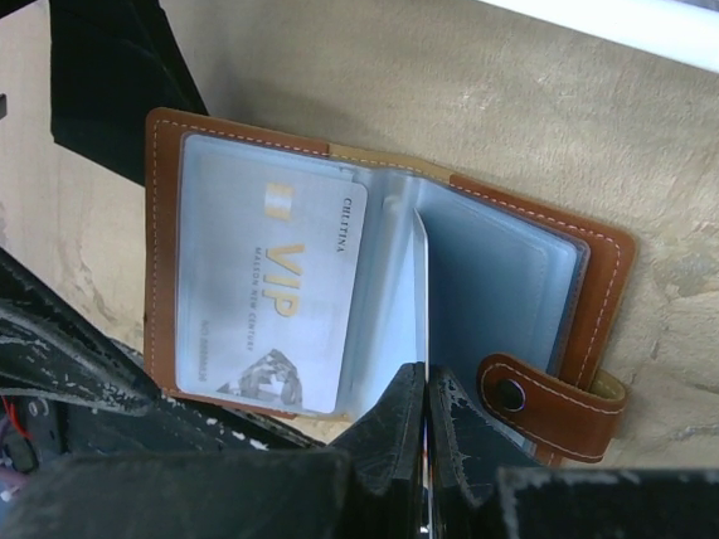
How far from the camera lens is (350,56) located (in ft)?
0.604

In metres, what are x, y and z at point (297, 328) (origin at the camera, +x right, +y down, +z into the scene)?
(-0.020, 0.020, 0.191)

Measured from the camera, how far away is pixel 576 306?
0.145 meters

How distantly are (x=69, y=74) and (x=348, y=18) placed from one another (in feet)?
0.303

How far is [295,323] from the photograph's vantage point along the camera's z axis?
7.49 inches

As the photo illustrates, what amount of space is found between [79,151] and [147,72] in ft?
0.160

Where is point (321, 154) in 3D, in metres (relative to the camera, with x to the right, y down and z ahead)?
(-0.011, -0.035, 0.172)

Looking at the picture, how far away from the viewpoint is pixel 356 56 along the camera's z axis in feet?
0.599

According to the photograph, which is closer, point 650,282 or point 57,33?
point 650,282

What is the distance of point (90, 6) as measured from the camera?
0.576ft

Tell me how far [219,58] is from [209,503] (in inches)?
8.65

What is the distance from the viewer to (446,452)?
8.2 centimetres

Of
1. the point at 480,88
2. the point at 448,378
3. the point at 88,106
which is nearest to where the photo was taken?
the point at 448,378

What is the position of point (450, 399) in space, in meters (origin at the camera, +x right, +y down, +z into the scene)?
(0.019, 0.027, 0.110)

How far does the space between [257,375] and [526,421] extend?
98 mm

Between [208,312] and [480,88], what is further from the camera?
[208,312]

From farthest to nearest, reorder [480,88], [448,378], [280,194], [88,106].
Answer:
[88,106], [280,194], [480,88], [448,378]

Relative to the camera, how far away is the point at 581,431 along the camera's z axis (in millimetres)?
140

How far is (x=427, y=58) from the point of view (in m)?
0.166

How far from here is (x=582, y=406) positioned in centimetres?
13.9

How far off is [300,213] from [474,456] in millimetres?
113

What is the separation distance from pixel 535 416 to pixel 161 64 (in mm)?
155
